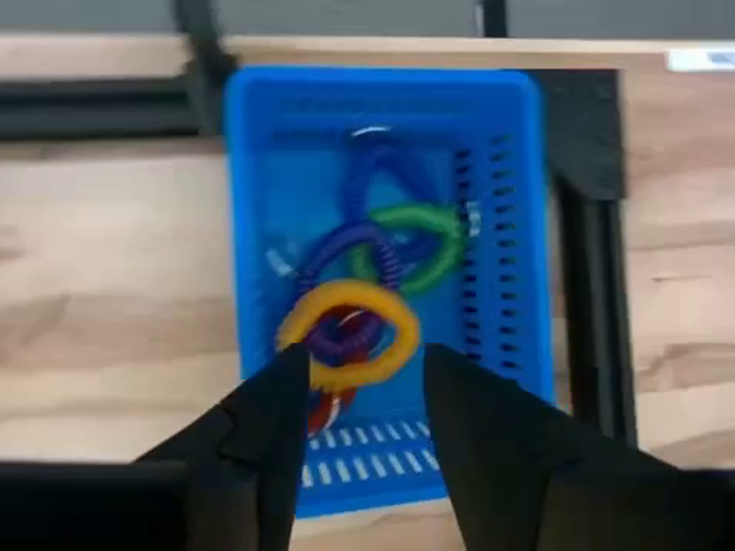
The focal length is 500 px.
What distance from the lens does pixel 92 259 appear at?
20.3 centimetres

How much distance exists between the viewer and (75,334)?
0.659ft

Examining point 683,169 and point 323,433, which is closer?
point 323,433

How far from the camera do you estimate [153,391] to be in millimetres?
209

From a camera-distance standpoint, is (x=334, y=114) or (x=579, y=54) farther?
(x=579, y=54)

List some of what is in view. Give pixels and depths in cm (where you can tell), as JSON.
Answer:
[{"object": "blue basket", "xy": [518, 230], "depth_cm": 20.0}, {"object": "orange band", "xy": [351, 328]}, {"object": "green band", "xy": [420, 247]}]

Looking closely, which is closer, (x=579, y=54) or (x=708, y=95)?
(x=579, y=54)

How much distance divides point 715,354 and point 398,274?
19.5 cm

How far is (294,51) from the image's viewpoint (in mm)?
224

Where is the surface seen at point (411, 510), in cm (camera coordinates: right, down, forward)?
(2.1, 11.4, 24.2)

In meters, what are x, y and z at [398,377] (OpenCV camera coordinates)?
(0.014, 0.048, 0.236)

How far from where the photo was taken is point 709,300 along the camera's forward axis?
0.935 ft

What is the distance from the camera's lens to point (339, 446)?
208 millimetres

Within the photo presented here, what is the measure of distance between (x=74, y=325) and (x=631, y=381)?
0.258m

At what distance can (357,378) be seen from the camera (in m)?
0.204

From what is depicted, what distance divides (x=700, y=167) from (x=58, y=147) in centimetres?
32.0

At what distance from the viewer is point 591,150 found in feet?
0.777

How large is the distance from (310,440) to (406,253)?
9.2cm
